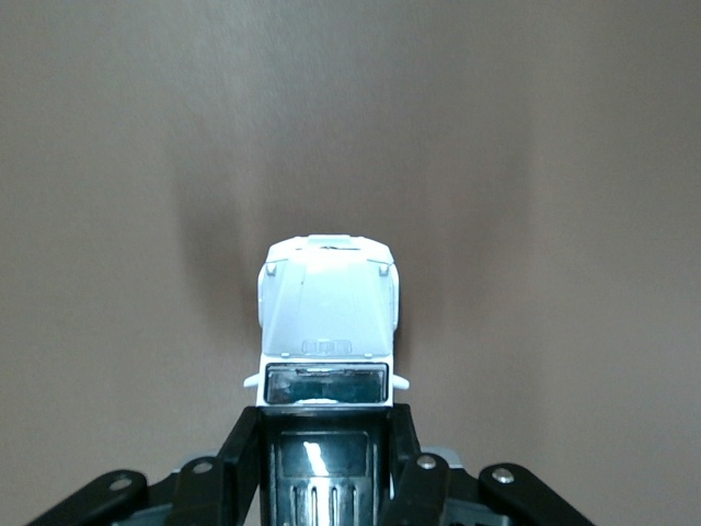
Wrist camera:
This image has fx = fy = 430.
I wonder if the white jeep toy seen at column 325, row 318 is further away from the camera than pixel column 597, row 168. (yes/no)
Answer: No
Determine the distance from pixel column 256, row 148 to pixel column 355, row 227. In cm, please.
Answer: 4.9 cm
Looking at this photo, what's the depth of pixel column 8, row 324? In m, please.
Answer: 0.168 m
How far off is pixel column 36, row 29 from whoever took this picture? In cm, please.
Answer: 15.4 cm
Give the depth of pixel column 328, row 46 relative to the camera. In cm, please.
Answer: 16.2 cm
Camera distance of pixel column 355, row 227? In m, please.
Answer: 0.172 m
